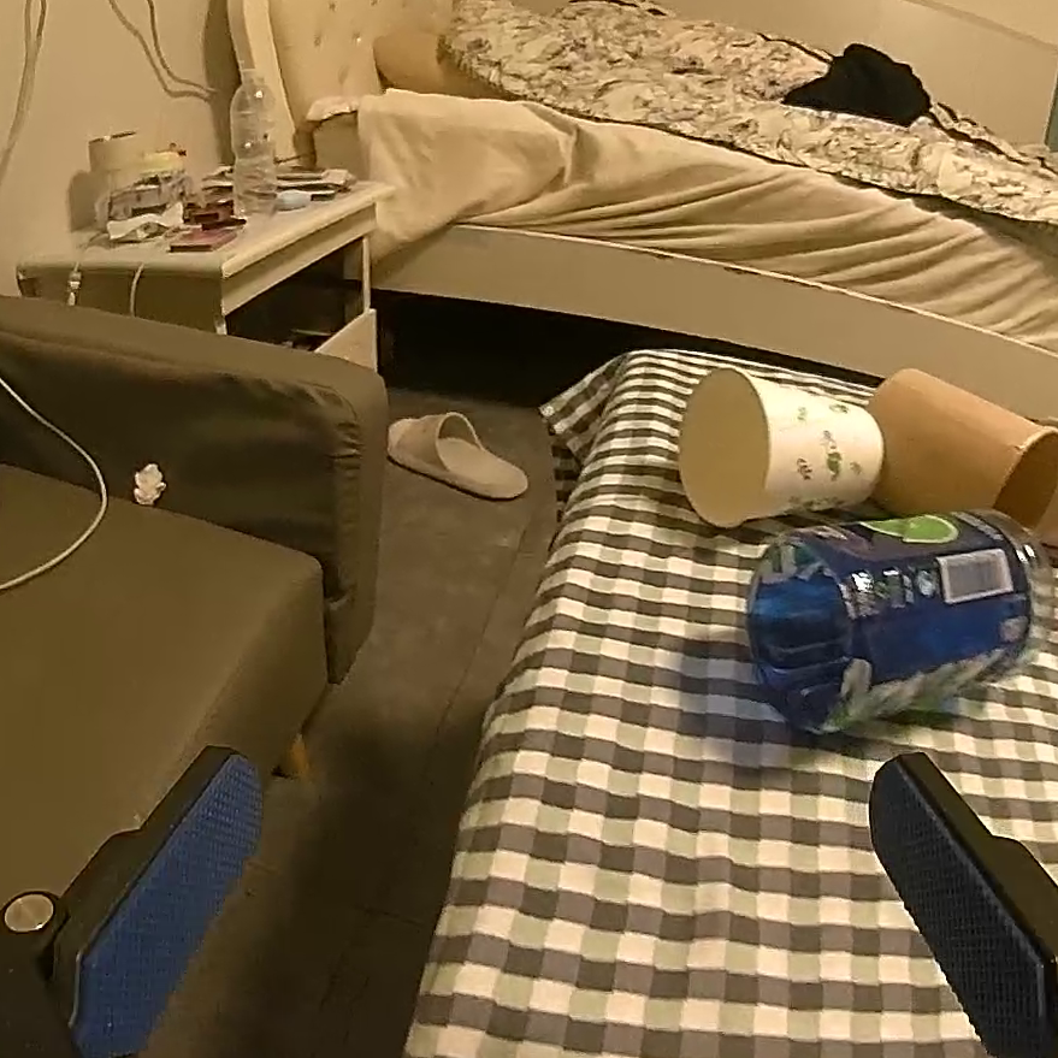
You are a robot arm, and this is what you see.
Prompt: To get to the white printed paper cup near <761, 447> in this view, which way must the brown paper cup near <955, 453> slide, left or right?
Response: left

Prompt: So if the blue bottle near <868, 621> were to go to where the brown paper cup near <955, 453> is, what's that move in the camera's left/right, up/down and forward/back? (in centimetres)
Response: right 8.6 centimetres, up 6.5 centimetres, forward 9.1 centimetres

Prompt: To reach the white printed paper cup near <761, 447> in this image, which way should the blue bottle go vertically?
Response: up

